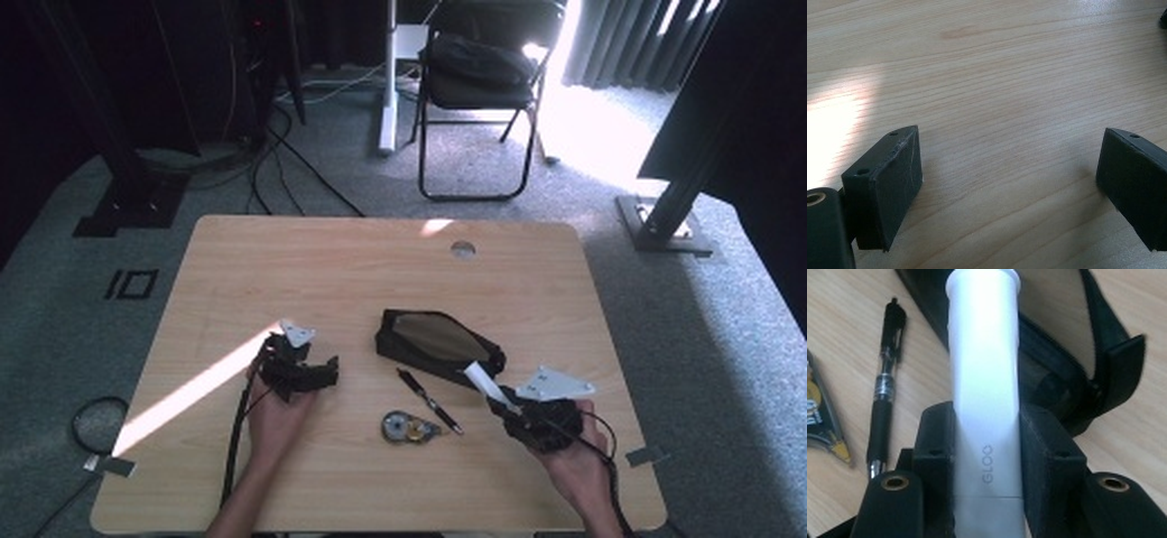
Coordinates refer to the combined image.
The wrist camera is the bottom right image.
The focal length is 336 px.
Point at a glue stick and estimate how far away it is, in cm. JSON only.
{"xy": [986, 393], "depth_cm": 10.3}
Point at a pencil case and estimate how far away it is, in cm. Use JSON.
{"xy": [1088, 363], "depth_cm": 15.5}
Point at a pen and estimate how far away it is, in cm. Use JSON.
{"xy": [884, 390], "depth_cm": 19.9}
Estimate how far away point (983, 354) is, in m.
0.108
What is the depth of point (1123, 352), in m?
0.125
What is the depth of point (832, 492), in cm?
17.7
